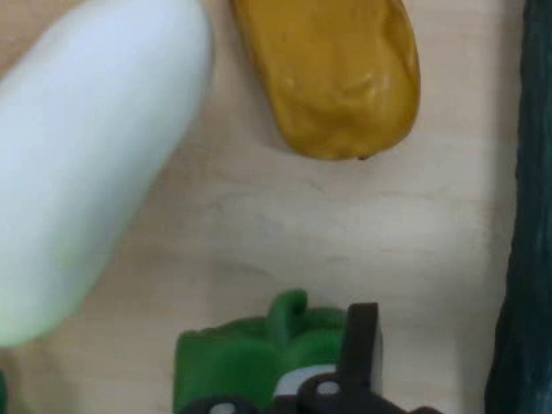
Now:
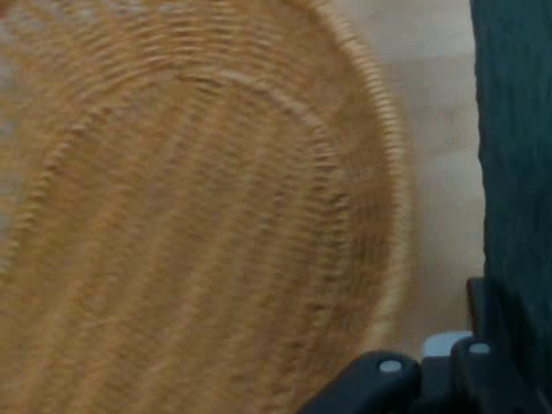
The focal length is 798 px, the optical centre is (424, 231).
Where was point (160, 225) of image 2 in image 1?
out of view
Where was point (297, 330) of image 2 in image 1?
out of view
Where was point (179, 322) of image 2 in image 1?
out of view
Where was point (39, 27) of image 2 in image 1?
out of view
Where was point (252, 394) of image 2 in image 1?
out of view
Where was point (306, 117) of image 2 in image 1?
out of view
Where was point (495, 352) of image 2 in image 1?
on the gripper
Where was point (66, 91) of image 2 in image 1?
out of view
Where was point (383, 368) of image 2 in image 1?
on the gripper
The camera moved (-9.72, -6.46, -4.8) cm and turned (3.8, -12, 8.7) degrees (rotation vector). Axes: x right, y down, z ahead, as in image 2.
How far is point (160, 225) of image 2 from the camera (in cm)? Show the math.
Same point in image 1: out of view, so can't triangulate
Depth ~ 39.7 cm
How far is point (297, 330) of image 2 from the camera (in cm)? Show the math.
Same point in image 1: out of view, so can't triangulate
Depth ~ 37.5 cm
